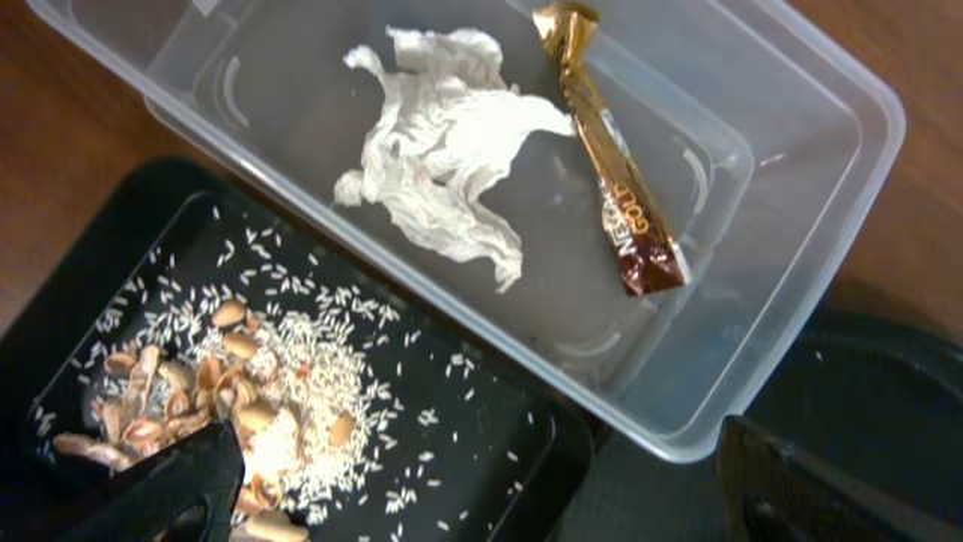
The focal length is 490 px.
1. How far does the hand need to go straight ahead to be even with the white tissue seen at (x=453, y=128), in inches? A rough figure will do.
7 inches forward.
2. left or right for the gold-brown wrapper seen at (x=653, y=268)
Right, that's it.
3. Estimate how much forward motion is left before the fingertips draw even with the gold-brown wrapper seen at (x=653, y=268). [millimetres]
The gold-brown wrapper seen at (x=653, y=268) is 174 millimetres ahead.
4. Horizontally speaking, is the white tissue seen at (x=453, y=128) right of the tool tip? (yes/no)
no
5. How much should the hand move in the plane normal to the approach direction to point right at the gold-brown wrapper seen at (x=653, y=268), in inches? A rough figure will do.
The in-plane displacement from the gripper axis to the gold-brown wrapper seen at (x=653, y=268) amounts to 4 inches to the right and 2 inches down.
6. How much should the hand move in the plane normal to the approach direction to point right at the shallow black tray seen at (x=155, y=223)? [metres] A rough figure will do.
To center the shallow black tray seen at (x=155, y=223) on the tool axis, the gripper moves 0.18 metres to the left and 0.02 metres down.
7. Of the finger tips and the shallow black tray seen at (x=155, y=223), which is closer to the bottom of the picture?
The finger tips are nearer the bottom of the picture than the shallow black tray seen at (x=155, y=223).
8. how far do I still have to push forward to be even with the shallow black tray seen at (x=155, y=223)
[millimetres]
Something like 179 millimetres.
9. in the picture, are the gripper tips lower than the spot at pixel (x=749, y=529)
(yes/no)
No.
